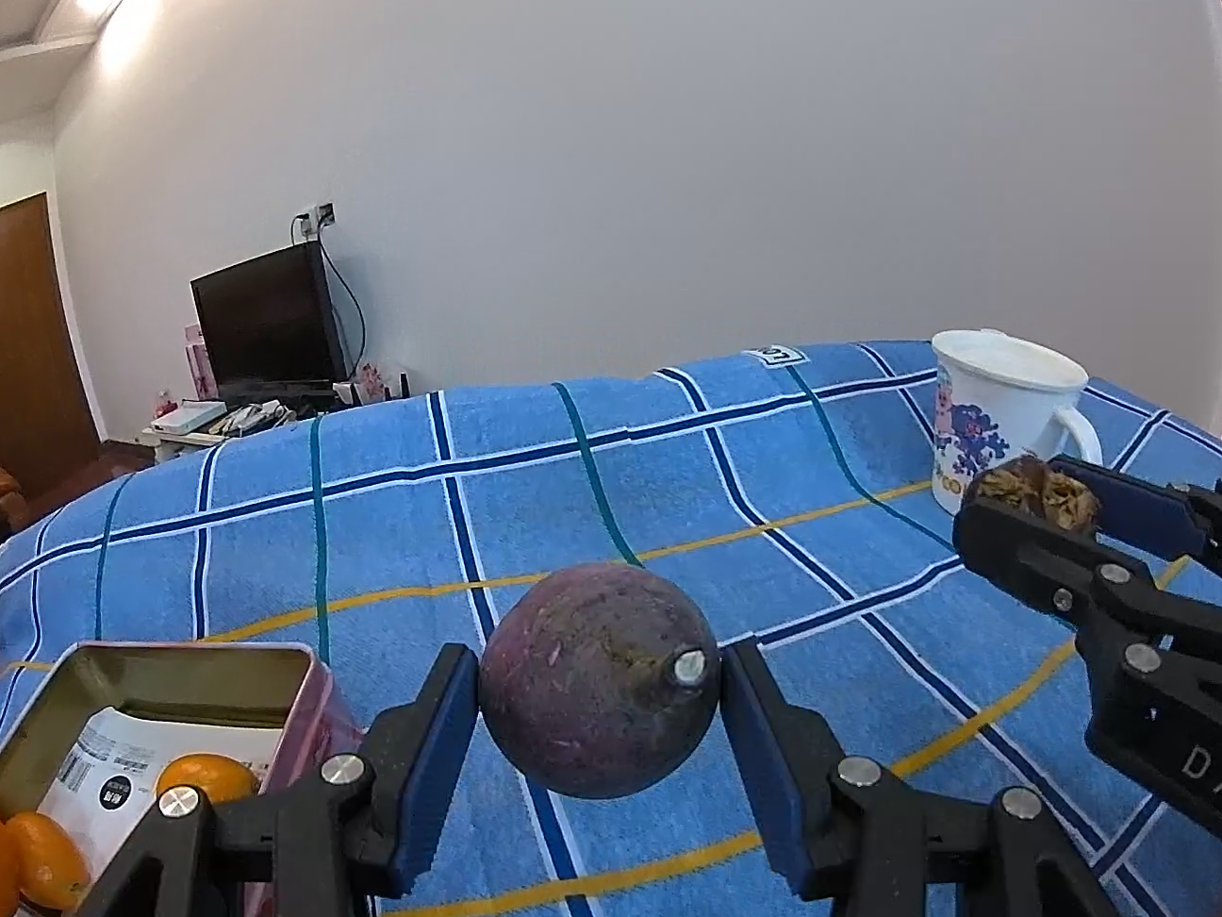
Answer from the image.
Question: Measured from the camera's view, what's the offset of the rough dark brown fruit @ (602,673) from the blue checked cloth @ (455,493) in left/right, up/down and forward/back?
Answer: 7.7 cm right / 3.7 cm down / 21.0 cm back

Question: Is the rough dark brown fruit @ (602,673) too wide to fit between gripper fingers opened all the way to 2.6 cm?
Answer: yes

